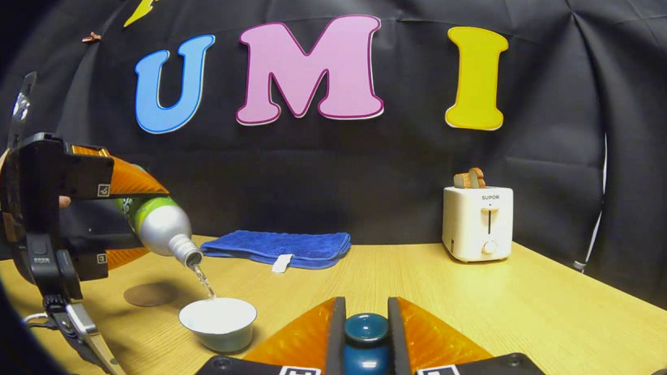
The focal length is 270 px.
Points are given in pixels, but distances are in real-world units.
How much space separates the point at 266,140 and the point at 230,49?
1.071 feet

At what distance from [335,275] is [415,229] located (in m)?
0.281

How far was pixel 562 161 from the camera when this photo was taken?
0.429 meters

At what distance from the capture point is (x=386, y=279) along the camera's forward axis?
41.3 cm

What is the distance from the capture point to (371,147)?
23.65 inches

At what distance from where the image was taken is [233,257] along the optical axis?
0.557 m

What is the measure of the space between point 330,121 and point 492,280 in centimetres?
51.1

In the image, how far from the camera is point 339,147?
61.4cm

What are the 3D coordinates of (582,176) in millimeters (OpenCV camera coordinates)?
(577, -31, 401)

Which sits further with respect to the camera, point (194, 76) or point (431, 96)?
point (194, 76)

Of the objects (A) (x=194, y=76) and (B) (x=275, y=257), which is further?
(A) (x=194, y=76)

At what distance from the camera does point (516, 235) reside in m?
0.508

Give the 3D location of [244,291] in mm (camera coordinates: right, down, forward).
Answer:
(-147, 187, 370)

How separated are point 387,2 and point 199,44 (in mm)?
546

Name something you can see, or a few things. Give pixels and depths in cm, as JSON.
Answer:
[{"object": "teacup lid", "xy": [365, 359], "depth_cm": 9.0}, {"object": "open teacup", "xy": [219, 322], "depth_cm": 20.2}, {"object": "table", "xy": [534, 310], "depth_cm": 21.1}]

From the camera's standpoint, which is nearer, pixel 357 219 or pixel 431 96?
pixel 431 96

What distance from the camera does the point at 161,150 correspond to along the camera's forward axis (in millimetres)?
676

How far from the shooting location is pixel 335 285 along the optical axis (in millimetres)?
404
